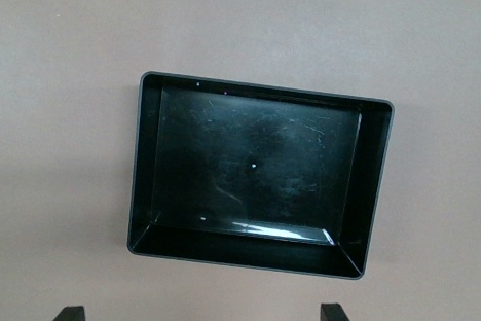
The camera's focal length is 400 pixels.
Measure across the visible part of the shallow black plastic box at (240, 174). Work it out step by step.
True size: about 32.7 cm
Edge pixels: (136, 162), (378, 190)
Size in the image = sqrt((378 - 136)^2 + (190 - 162)^2) = 244 px
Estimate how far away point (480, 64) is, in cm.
57.8
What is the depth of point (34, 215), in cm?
62.7
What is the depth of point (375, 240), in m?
0.63
